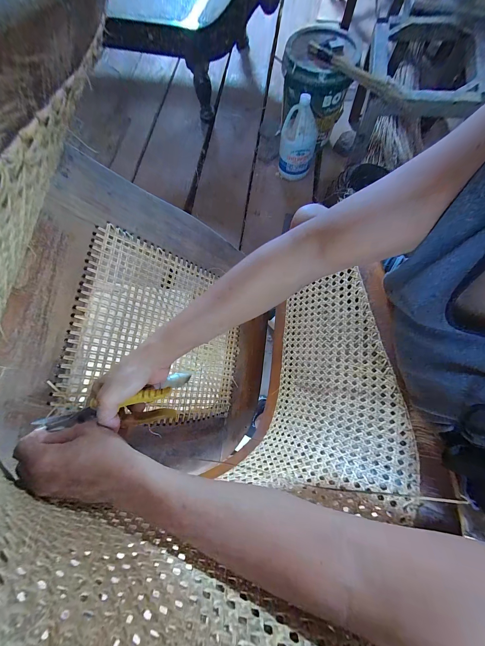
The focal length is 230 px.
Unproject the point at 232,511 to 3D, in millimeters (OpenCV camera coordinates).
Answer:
(-10, 184, 225)

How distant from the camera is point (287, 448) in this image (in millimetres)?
446

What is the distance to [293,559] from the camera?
192mm

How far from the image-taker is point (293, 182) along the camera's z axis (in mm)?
1095

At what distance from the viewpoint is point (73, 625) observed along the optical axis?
127 millimetres

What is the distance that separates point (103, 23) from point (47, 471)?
176.4cm

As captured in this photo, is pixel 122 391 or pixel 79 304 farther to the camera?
pixel 79 304

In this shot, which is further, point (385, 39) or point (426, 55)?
point (426, 55)

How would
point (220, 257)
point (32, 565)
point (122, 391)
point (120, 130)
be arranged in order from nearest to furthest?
point (32, 565), point (122, 391), point (220, 257), point (120, 130)

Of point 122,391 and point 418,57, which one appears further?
point 418,57

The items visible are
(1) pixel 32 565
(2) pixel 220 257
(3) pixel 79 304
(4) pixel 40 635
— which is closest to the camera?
(4) pixel 40 635

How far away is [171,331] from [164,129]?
4.568 ft

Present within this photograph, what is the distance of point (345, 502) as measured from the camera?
1.069ft

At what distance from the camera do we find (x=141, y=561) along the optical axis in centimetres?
20.6

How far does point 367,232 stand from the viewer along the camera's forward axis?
23.1cm

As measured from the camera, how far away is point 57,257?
0.345 metres

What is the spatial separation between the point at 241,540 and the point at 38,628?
14.3 cm

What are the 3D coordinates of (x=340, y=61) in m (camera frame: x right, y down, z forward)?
(0.345, -0.926, 0.839)

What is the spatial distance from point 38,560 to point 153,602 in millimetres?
89

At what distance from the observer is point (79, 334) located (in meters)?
0.356

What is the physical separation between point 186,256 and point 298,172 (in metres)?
0.850

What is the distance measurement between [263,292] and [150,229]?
0.955 feet

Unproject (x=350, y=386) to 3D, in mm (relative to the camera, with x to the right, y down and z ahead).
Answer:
(207, 123, 447)
